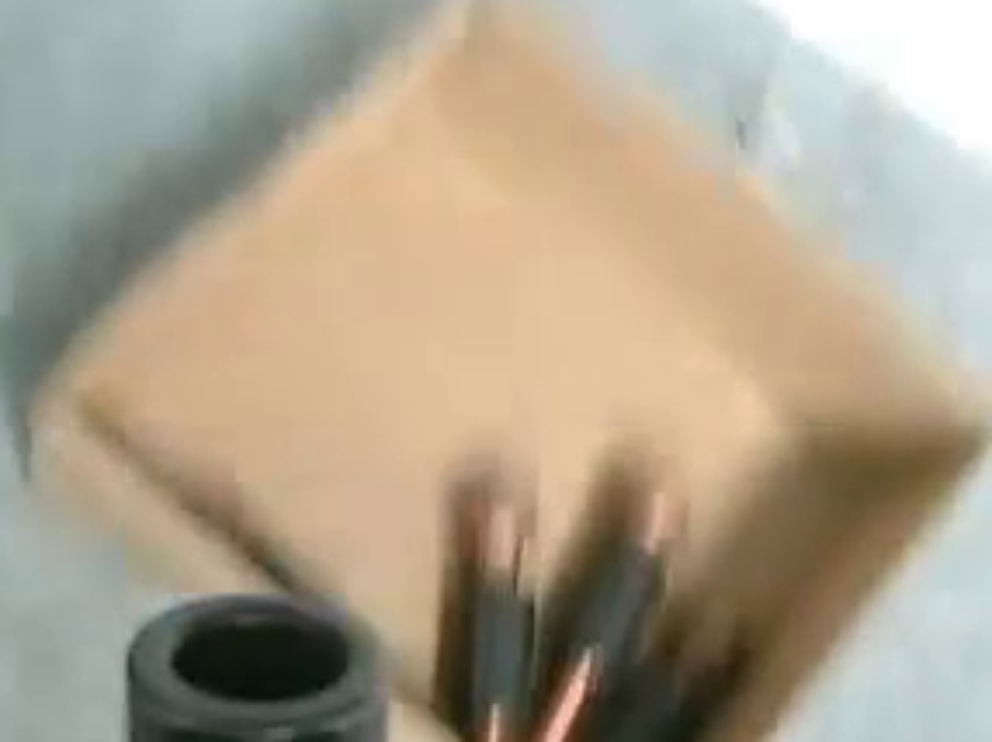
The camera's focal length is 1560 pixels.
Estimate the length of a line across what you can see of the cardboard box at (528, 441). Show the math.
Real size ≈ 15.5 cm
Opposite edges: (237, 198), (809, 676)
Size in pixels = √((809 − 237)² + (676 − 198)²) = 745 px
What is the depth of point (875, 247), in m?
0.413
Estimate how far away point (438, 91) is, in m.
0.382
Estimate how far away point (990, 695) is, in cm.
38.0
